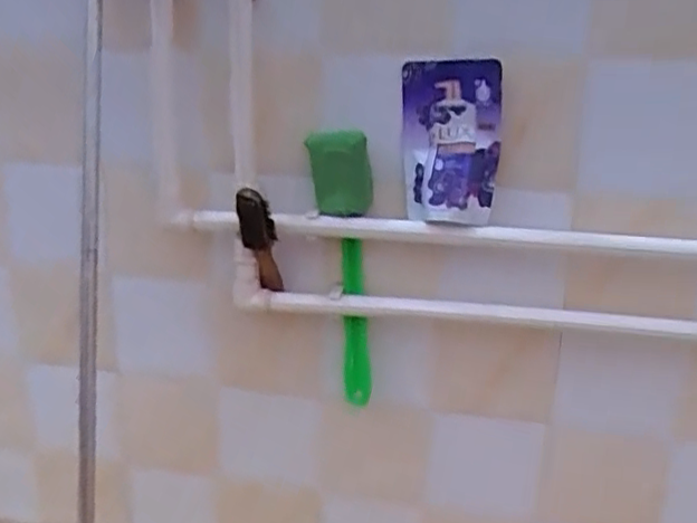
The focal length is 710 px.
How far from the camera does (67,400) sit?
0.972 meters

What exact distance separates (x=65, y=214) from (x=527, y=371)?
22.97 inches

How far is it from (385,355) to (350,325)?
59mm

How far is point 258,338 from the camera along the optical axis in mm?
907

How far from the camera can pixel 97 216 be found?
809mm

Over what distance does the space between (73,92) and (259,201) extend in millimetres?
240

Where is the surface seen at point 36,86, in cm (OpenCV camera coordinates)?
(-35.4, -19.8, 80.1)

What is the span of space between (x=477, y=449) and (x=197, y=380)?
38.3 cm

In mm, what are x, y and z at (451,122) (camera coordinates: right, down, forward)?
(117, -158, 802)

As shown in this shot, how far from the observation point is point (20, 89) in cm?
81.5

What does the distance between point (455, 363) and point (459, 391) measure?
0.041m

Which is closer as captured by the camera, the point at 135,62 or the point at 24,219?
the point at 135,62

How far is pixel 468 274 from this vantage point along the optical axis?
2.685 ft

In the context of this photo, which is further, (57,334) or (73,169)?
(57,334)

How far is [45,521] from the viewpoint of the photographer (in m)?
1.040

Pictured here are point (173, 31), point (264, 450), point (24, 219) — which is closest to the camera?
point (173, 31)

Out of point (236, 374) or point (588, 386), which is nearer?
point (588, 386)

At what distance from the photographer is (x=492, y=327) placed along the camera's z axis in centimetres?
82.4

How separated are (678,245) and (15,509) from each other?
0.981 m

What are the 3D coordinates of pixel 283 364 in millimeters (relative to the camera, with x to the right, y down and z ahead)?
(-85, 134, 917)

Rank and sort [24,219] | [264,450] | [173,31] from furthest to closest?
[264,450] → [24,219] → [173,31]

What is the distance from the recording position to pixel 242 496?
1001mm

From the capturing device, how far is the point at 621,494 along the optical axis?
879 mm
